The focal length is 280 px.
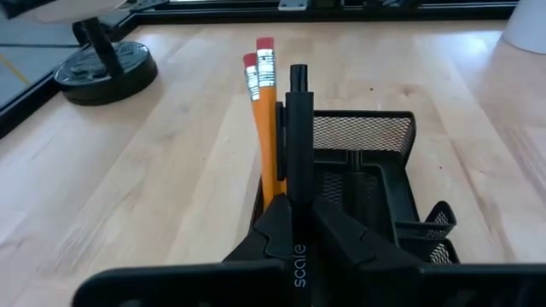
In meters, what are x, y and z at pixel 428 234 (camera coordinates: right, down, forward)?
(0.086, 0.044, 0.153)

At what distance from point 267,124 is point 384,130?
0.409ft

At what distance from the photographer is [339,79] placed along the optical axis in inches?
13.83

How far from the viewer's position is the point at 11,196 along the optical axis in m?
0.25

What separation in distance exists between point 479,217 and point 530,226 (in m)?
0.03

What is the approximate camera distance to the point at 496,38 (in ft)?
1.30

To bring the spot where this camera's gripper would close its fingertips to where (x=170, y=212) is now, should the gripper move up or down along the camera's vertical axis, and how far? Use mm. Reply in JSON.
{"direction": "down", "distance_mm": 28}

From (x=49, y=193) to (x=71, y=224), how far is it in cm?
5.1

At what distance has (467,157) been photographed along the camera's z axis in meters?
0.25

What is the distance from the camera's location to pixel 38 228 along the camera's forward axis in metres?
0.23

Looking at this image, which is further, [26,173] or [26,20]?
[26,173]

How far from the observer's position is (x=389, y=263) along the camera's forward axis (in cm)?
5.7

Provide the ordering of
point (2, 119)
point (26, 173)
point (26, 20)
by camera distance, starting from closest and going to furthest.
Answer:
point (26, 20), point (26, 173), point (2, 119)

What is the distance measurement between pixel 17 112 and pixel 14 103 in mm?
11

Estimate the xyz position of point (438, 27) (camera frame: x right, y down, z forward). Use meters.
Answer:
(0.260, -0.206, 0.437)

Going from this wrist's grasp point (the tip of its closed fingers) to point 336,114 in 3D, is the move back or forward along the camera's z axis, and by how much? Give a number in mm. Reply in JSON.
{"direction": "forward", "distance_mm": 93}

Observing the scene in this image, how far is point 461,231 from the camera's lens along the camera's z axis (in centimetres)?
20.2

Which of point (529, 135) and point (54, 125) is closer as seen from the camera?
point (529, 135)

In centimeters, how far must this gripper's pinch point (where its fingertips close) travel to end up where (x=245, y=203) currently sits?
12.9

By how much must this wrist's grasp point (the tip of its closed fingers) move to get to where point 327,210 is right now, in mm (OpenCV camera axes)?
(7, -2, -20)

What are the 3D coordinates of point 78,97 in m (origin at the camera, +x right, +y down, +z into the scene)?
(-0.246, -0.073, 0.342)

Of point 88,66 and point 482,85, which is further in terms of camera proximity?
point 88,66

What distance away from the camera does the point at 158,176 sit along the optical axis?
0.26 metres

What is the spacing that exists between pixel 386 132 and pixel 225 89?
0.22 metres

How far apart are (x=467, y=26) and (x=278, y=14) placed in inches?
12.05

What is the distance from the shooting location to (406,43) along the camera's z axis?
0.41 metres

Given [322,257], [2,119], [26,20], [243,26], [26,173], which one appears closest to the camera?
[322,257]
